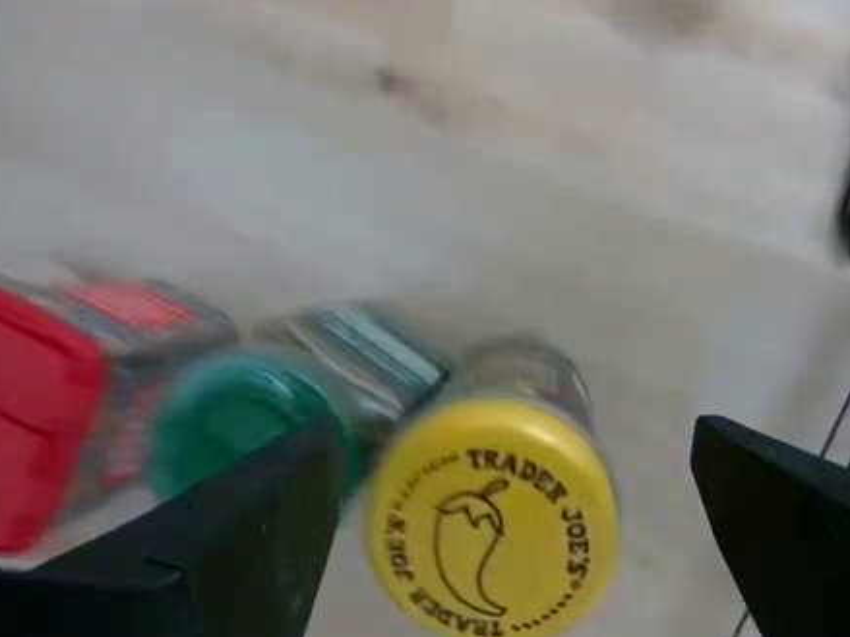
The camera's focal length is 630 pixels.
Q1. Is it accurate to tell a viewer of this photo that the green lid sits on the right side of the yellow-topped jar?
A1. no

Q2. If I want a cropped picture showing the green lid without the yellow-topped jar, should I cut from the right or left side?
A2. right

